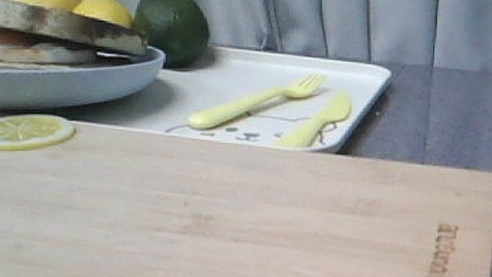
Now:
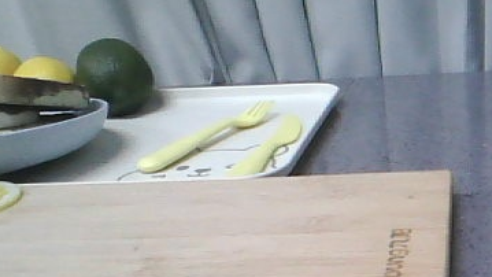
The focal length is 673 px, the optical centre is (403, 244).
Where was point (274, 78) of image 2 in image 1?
[326, 53]
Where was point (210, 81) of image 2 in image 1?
[262, 46]
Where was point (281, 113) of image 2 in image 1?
[332, 89]
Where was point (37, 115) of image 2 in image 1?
[95, 55]
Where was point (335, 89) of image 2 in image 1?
[387, 74]
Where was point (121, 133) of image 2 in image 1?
[174, 85]
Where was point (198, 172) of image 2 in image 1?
[246, 136]
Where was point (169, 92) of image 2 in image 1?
[223, 51]
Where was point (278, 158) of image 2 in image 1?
[327, 134]
